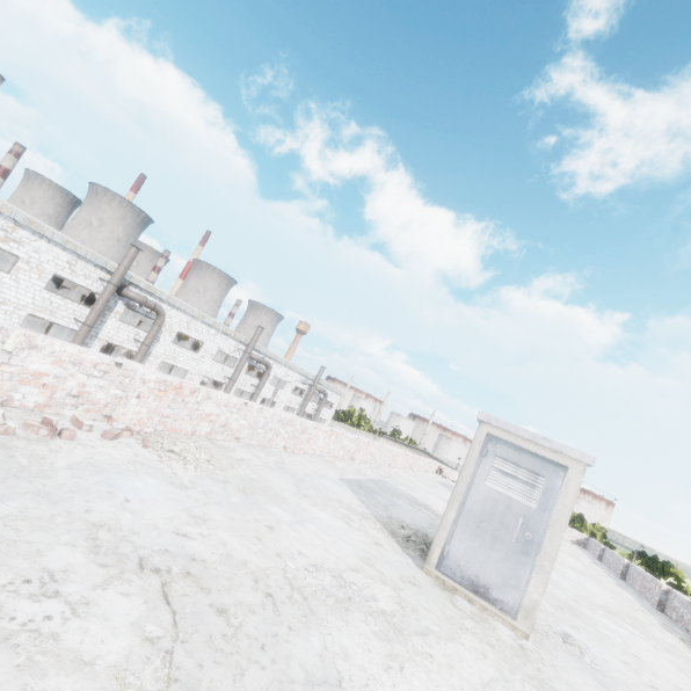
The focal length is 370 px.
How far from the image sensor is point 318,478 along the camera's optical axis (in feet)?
25.2

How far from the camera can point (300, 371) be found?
1717 inches

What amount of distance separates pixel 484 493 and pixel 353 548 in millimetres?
1928

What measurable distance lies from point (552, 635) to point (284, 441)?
5900 millimetres

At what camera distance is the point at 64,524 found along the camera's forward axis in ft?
8.49

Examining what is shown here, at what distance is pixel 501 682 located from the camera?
329cm

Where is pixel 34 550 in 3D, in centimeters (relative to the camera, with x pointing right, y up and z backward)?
(-185, -122, -224)

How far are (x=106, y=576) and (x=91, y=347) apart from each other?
84.1 feet

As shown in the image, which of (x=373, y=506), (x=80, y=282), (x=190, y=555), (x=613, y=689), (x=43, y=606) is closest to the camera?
(x=43, y=606)

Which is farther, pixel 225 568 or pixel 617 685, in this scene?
pixel 617 685

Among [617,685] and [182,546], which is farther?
[617,685]

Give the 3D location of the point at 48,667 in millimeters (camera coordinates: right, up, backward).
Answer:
(-1285, -1391, -1638)

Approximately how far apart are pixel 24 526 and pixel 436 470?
2824 cm

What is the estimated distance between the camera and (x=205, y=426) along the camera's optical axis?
6533 mm

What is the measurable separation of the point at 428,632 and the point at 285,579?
4.85ft

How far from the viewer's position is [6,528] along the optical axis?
230 centimetres

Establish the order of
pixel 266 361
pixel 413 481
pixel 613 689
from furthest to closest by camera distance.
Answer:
1. pixel 266 361
2. pixel 413 481
3. pixel 613 689

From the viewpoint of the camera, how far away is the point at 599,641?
582 centimetres

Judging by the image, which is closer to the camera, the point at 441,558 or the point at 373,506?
the point at 441,558

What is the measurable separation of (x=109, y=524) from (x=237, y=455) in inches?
145

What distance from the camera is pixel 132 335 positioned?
999 inches

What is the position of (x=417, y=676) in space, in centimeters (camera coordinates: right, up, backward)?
(54, -245, -281)

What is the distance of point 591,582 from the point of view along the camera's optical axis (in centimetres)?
1133
